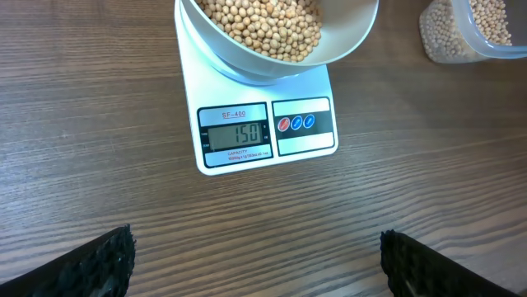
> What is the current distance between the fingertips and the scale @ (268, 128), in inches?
7.0
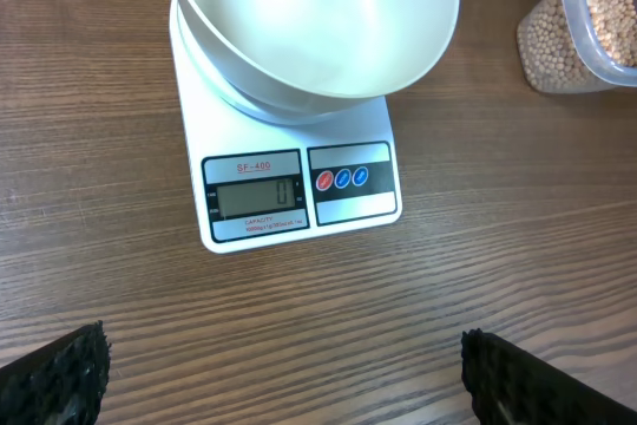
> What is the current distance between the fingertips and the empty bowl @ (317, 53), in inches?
8.6
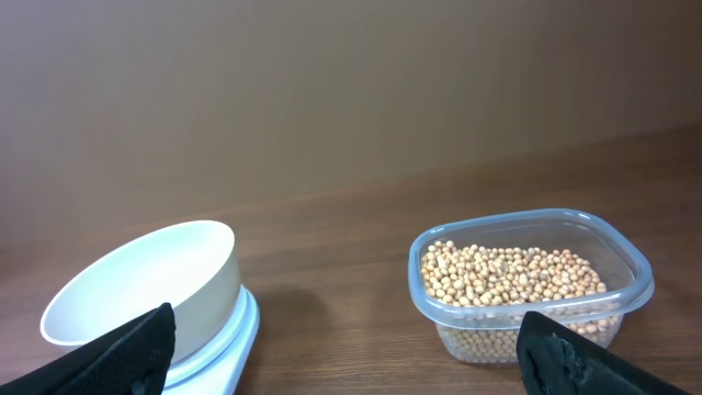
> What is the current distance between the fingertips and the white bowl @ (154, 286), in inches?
14.5
